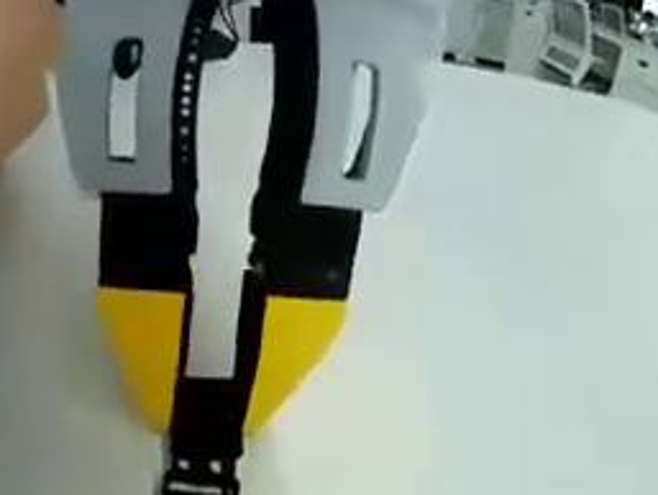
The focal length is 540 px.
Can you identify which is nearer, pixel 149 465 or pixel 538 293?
pixel 149 465

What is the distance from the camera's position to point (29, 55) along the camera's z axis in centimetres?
21.8

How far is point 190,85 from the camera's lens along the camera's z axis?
0.112m

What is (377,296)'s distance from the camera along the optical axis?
23.0 cm

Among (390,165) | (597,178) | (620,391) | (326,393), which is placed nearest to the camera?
(390,165)

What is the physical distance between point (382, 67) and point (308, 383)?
10.9 centimetres

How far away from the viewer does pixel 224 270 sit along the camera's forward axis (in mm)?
228

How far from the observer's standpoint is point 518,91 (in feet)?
2.130

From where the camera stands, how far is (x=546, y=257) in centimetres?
28.4

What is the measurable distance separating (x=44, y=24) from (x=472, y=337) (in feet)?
0.772

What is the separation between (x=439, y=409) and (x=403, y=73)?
11.4 centimetres

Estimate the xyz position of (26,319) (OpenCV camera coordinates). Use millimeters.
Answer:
(-115, 26, 182)

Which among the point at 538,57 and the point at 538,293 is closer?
the point at 538,293

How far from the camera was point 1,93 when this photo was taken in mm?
222

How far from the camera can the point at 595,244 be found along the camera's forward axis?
310mm

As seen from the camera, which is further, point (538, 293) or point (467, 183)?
point (467, 183)

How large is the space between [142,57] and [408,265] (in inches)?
6.91

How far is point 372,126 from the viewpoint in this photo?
4.93 inches

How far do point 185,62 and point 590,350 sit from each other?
0.671ft

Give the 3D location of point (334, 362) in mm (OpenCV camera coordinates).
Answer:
(2, 41, 191)

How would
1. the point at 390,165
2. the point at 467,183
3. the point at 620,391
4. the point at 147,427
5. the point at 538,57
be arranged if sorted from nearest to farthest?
the point at 390,165
the point at 147,427
the point at 620,391
the point at 467,183
the point at 538,57

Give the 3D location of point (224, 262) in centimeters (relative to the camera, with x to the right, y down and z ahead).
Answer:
(-4.6, 0.7, 23.3)

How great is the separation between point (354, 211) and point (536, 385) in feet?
0.381
